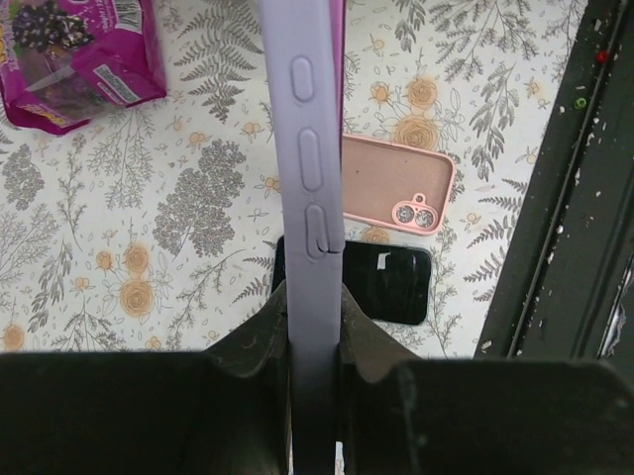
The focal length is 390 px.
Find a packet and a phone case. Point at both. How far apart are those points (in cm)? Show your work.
Packet: at (80, 58), depth ≈ 34.0 cm
Phone case: at (397, 185), depth ≈ 35.8 cm
Offset across the image ≈ 30.6 cm
Depth offset = 35.8 - 34.0 = 1.8 cm
Total distance = √(offset across the image² + depth offset²) = √(30.6² + 1.8²) = 30.7 cm
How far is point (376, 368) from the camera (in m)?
0.069
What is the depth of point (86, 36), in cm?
35.1
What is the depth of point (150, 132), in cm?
41.0
